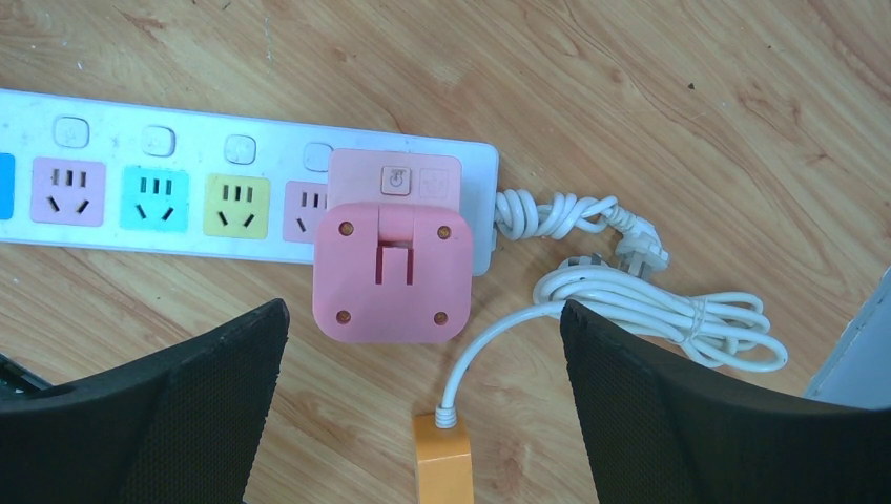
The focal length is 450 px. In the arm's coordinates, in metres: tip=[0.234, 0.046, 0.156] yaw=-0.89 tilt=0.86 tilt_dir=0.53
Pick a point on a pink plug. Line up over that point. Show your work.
Pink plug: pixel (394, 240)
Going straight down, the gripper lands at: (411, 295)
Gap right in the picture ~ -0.007 m
Gap up in the picture ~ 0.022 m
Picture right, in the arm's axes = (cos(yaw), sin(yaw)) = (cos(-0.89), sin(-0.89)) = (0.629, -0.777)
Picture up, in the arm's axes = (-sin(yaw), cos(yaw)) = (0.777, 0.629)
Move = gap right * picture right + gap up * picture up = -0.007 * (0.629, -0.777) + 0.022 * (0.777, 0.629) = (0.013, 0.019) m
New position = tip + move = (0.234, 0.046) + (0.013, 0.019) = (0.247, 0.065) m
Length of the move = sqrt(0.013**2 + 0.019**2) = 0.023 m
Lined up to begin with (within 0.02 m)? 0.023 >= 0.02, so no
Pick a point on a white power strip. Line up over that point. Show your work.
White power strip: pixel (165, 168)
Going straight down, the gripper lands at: (411, 295)
Gap right in the picture ~ -0.124 m
Gap up in the picture ~ 0.060 m
Picture right, in the arm's axes = (cos(yaw), sin(yaw)) = (cos(-0.89), sin(-0.89)) = (0.629, -0.777)
Picture up, in the arm's axes = (-sin(yaw), cos(yaw)) = (0.777, 0.629)
Move = gap right * picture right + gap up * picture up = -0.124 * (0.629, -0.777) + 0.060 * (0.777, 0.629) = (-0.031, 0.134) m
New position = tip + move = (0.234, 0.046) + (-0.031, 0.134) = (0.203, 0.180) m
Length of the move = sqrt((-0.031)**2 + 0.134**2) = 0.138 m
Lined up to begin with (within 0.02 m)? 0.138 >= 0.02, so no
